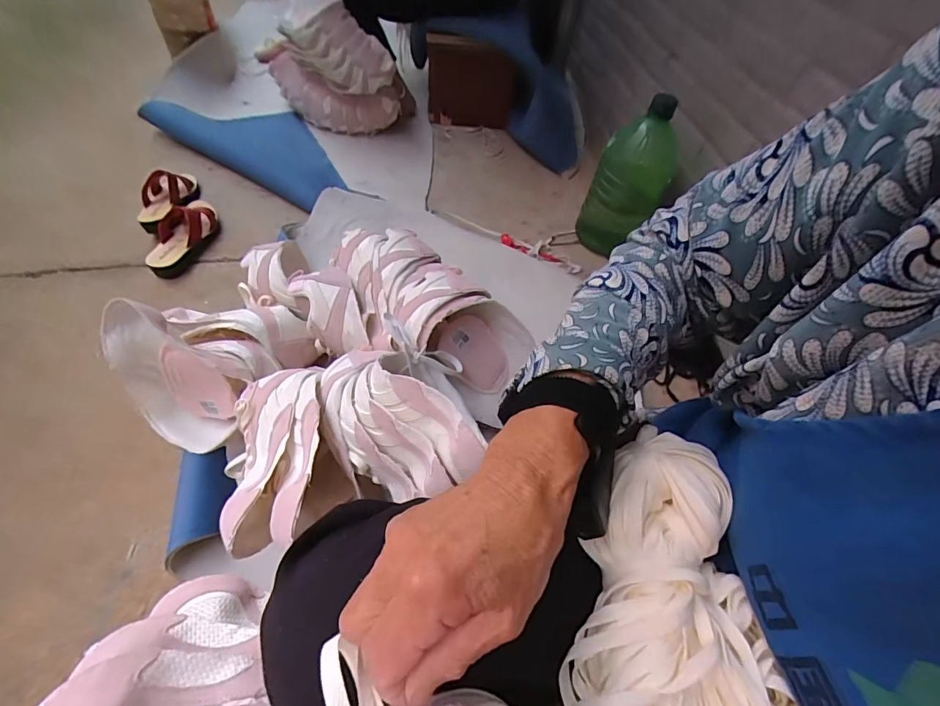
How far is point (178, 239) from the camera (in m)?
1.00
